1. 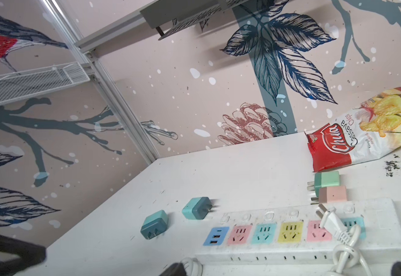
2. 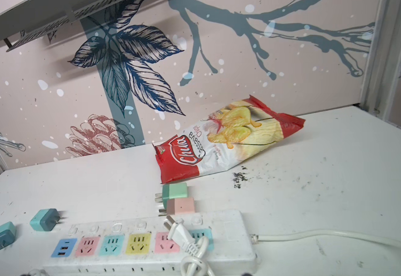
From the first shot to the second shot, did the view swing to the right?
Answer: Yes
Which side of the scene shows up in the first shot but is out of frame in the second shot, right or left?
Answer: Left
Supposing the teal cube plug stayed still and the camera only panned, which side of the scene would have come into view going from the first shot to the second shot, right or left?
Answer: Right
